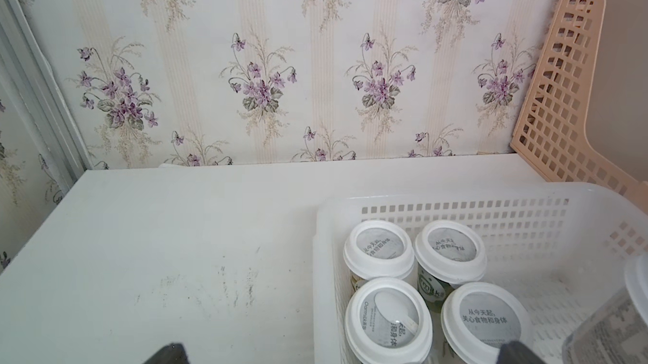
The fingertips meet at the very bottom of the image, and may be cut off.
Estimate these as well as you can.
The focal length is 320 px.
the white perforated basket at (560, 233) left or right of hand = right
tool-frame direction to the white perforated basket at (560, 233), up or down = down
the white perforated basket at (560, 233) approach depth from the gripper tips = 9.7 in
